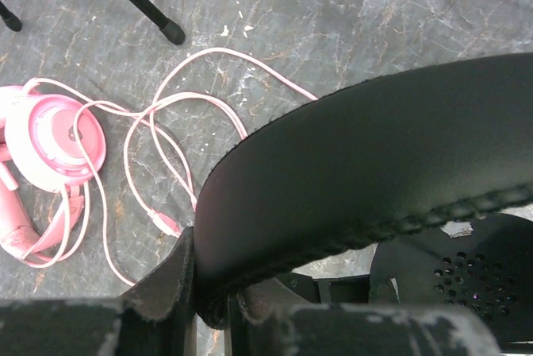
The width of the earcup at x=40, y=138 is 4 inches.
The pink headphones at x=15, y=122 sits 13 inches from the camera.
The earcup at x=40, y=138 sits 13 inches from the camera.
